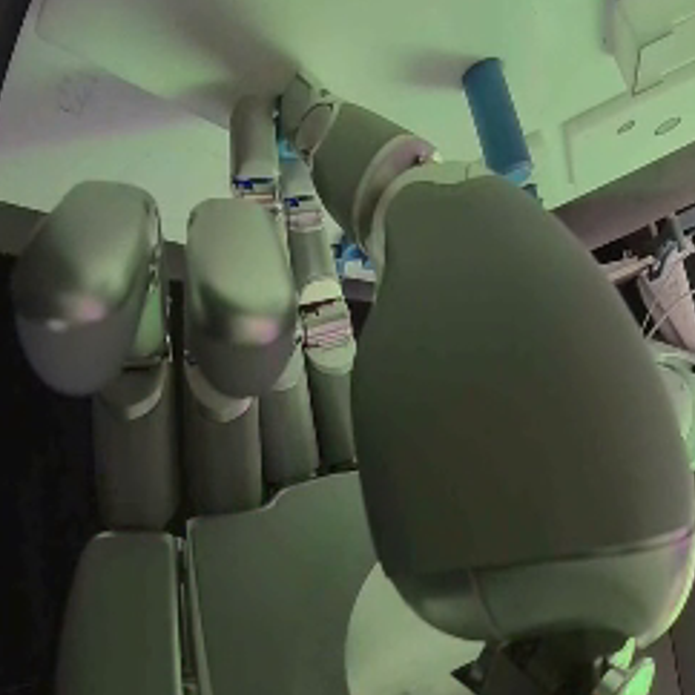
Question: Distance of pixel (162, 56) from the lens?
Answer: I'd say 9.2 centimetres.

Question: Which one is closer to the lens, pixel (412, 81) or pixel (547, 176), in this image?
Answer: Looks like pixel (412, 81).

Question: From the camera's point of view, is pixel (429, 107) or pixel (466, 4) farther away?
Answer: Pixel (429, 107).

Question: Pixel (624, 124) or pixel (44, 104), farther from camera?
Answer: Pixel (624, 124) is more distant.

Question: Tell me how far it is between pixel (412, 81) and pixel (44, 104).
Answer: Roughly 14.5 centimetres.

